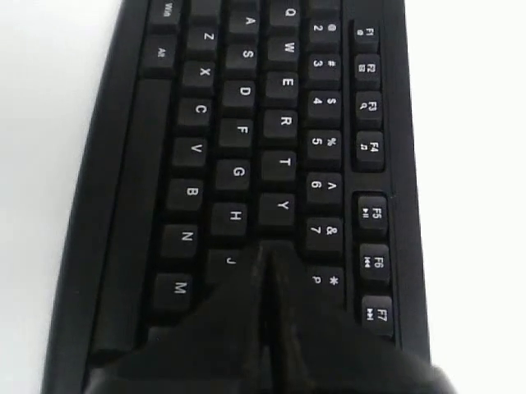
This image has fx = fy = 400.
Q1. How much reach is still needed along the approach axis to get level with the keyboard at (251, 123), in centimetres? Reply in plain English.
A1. Around 7.3 centimetres to go.

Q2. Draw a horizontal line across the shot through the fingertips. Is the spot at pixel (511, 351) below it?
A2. Yes.

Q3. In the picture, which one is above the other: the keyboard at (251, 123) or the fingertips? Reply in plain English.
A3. The keyboard at (251, 123) appears above the fingertips in the picture.

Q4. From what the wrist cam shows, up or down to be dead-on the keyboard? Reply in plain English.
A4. Needs to go up.

